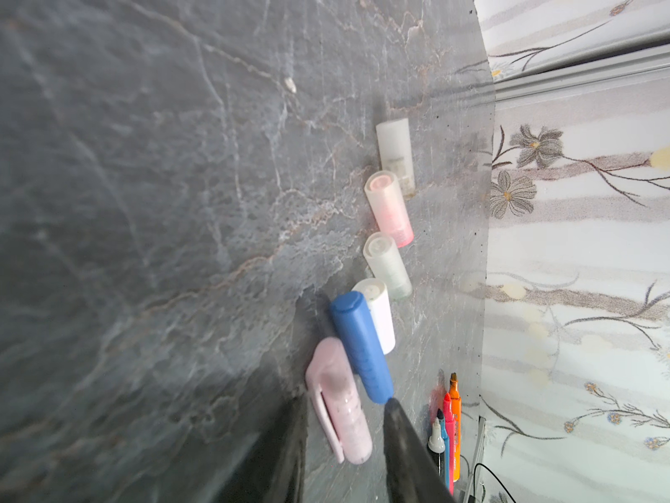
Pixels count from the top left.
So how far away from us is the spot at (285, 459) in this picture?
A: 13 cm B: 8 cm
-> B
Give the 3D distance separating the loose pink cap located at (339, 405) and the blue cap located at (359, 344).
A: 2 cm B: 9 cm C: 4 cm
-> A
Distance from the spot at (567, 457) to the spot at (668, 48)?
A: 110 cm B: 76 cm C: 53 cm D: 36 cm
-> B
